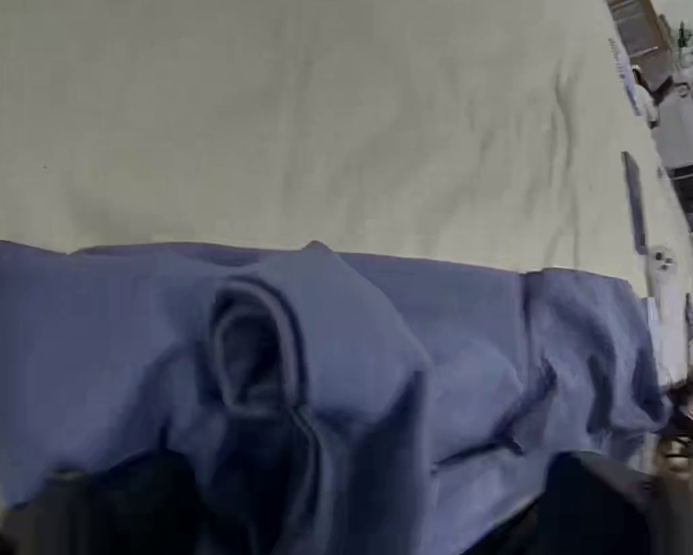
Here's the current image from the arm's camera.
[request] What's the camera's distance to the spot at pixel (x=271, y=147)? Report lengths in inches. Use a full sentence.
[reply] In camera coordinates, the spot at pixel (x=271, y=147) has a depth of 5.9 in.
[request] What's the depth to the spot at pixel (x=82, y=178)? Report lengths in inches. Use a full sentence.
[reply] The z-distance from the camera to the spot at pixel (x=82, y=178) is 4.2 in.
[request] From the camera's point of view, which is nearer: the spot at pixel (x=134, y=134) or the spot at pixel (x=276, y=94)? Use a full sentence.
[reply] When the spot at pixel (x=134, y=134) and the spot at pixel (x=276, y=94) are compared by distance to the camera, the closer is the spot at pixel (x=134, y=134).
